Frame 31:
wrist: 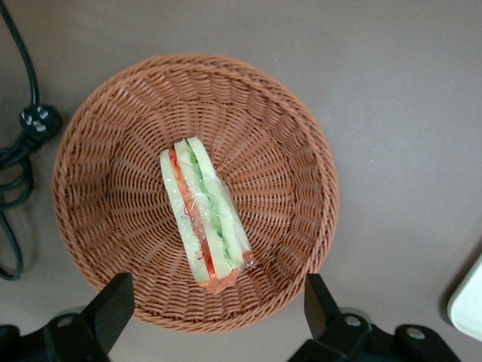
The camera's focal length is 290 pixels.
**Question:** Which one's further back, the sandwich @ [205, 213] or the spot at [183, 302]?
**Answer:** the spot at [183, 302]

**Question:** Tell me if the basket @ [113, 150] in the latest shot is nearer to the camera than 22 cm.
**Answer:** no

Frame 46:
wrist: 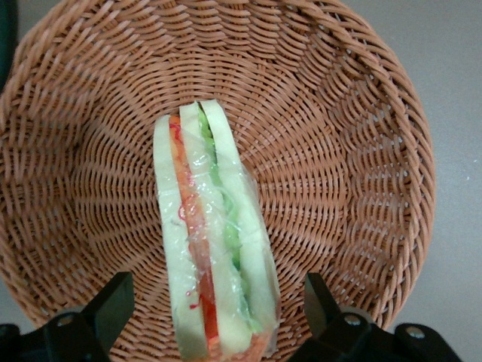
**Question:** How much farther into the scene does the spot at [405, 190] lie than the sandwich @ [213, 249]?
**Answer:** approx. 4.6 cm

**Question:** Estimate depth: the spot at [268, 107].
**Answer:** approx. 21.3 cm

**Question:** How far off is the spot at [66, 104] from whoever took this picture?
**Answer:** approx. 20.8 cm

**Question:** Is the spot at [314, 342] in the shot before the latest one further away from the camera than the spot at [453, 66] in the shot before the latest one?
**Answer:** no

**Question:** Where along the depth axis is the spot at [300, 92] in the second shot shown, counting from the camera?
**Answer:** approx. 21.1 cm

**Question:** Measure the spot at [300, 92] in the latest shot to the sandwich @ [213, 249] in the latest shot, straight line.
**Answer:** approx. 13.5 cm

